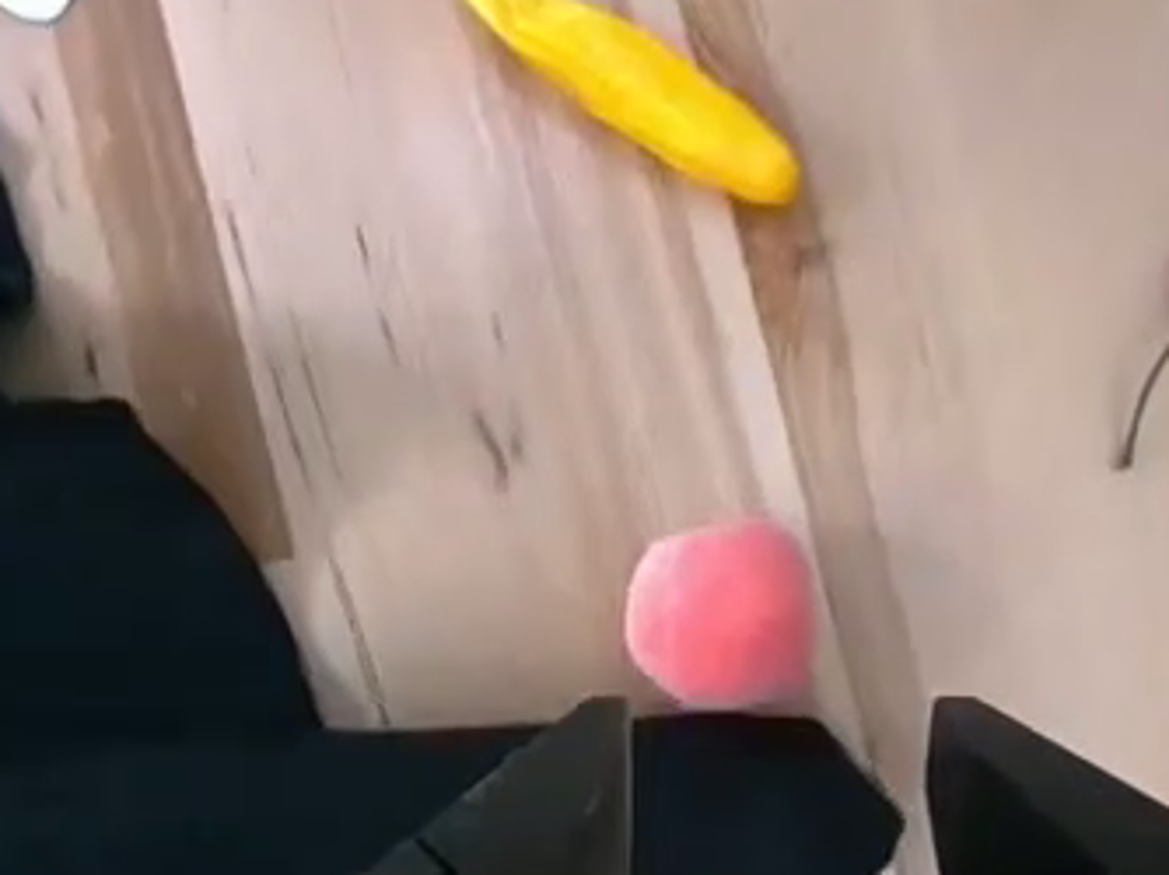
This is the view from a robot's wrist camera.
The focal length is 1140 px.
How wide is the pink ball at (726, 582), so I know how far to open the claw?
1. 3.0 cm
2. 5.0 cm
1
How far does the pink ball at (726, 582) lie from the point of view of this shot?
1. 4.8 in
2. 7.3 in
2
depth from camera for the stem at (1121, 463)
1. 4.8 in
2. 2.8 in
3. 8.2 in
3
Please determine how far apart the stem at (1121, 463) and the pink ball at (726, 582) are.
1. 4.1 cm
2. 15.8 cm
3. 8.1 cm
3
